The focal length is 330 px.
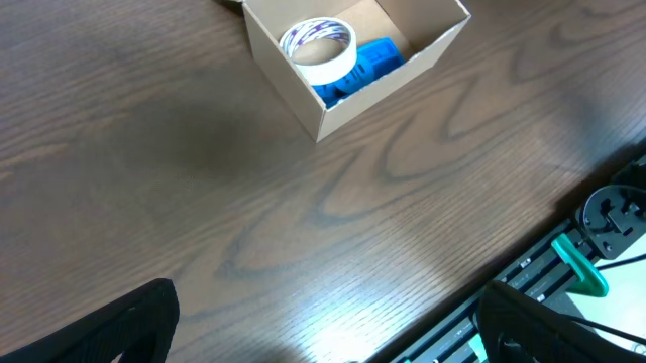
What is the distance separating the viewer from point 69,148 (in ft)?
1.19

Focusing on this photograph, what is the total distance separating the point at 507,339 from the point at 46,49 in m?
0.52

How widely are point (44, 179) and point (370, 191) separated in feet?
1.19

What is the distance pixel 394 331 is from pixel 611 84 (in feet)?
1.48

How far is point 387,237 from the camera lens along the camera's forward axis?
379 millimetres

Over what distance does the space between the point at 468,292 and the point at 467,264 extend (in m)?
0.03

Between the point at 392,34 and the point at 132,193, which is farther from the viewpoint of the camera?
the point at 392,34

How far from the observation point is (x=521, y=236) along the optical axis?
1.293 feet

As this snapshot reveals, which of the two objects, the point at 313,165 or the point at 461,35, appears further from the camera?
the point at 461,35

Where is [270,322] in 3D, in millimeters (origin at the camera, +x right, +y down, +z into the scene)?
(-60, 149, 348)

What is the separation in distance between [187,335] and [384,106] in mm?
342

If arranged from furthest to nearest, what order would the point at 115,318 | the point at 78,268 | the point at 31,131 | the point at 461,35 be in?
1. the point at 461,35
2. the point at 31,131
3. the point at 78,268
4. the point at 115,318

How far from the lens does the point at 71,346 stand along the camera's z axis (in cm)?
5.8

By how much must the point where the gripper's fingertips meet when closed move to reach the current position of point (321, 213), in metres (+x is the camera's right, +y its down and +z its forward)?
(-0.005, 0.001, 0.282)

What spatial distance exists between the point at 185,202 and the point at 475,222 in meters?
0.34

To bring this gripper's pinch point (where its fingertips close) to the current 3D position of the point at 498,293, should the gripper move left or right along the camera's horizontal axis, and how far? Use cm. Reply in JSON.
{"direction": "right", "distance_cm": 4.6}

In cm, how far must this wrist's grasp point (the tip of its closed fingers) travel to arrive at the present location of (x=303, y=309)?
28.0

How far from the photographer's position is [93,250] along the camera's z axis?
345 millimetres

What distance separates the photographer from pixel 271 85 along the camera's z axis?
40.3cm

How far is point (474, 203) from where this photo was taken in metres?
0.40

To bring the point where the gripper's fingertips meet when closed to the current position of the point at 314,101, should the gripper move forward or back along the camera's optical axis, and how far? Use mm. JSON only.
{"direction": "forward", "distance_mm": 212}

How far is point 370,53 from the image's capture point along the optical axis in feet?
1.30

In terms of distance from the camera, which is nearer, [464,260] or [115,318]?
[115,318]

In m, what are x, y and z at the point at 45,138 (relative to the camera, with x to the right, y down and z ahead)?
(-0.315, -0.049, 0.364)

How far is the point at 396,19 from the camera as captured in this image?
1.409ft

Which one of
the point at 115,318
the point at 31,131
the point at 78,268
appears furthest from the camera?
the point at 31,131

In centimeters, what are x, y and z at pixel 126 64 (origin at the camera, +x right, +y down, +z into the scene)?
(-24.0, -14.3, 39.0)
